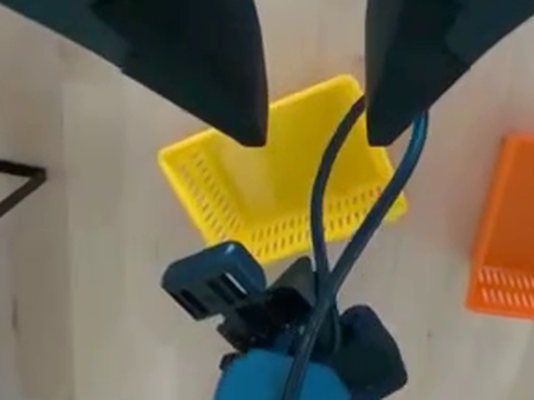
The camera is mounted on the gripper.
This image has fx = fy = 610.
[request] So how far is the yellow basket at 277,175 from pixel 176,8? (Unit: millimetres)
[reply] 435
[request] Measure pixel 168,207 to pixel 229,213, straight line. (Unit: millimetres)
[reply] 55
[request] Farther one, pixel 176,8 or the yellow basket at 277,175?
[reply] yellow basket at 277,175
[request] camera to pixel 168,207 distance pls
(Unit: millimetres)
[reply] 531
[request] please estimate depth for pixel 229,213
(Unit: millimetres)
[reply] 512
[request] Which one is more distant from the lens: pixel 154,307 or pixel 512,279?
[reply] pixel 154,307
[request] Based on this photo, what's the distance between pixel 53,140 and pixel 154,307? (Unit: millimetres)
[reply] 170
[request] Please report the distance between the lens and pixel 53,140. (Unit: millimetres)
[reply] 520
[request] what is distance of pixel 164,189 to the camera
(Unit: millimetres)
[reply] 524
